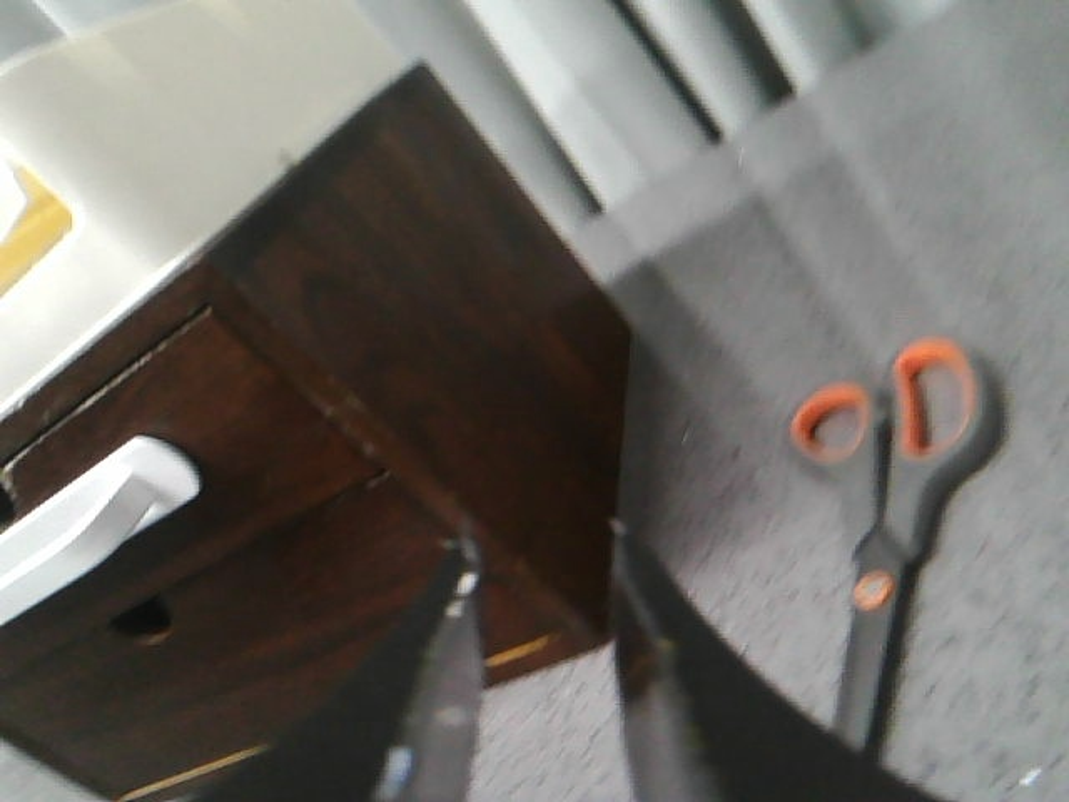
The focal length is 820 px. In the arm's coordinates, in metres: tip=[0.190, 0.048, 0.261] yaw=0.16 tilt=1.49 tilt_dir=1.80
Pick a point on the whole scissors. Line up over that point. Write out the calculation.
Whole scissors: at (894, 485)
Spot straight below the gripper: (546, 605)
Error right in the picture ≈ 0.045 m
Error up in the picture ≈ 0.137 m
Picture right, in the arm's axes = (cos(yaw), sin(yaw)) = (cos(0.16), sin(0.16)) = (0.987, 0.159)
Picture up, in the arm's axes = (-sin(yaw), cos(yaw)) = (-0.159, 0.987)
Move = error right × picture right + error up × picture up = 0.045 × (0.987, 0.159) + 0.137 × (-0.159, 0.987) = (0.023, 0.142) m
New position = tip + move = (0.190, 0.048) + (0.023, 0.142) = (0.213, 0.190) m
Length of the move = √(0.023² + 0.142²) = 0.144 m
Lined up before the move (within 0.02 m)? 0.144 ≥ 0.02, so no
